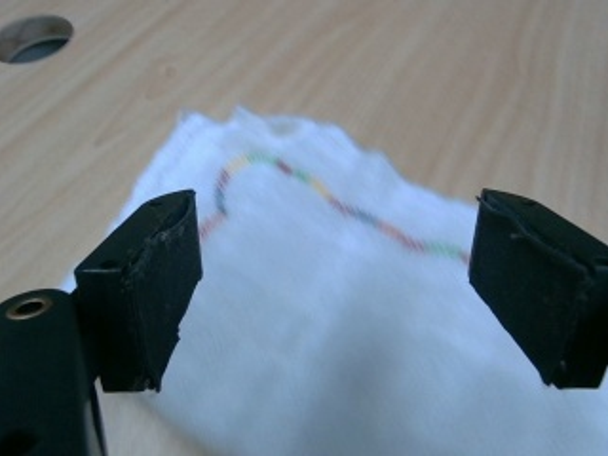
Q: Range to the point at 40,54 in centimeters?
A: around 26.3 cm
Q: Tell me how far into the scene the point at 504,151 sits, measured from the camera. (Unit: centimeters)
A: around 20.4 cm
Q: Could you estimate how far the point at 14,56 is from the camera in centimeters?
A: around 25.9 cm
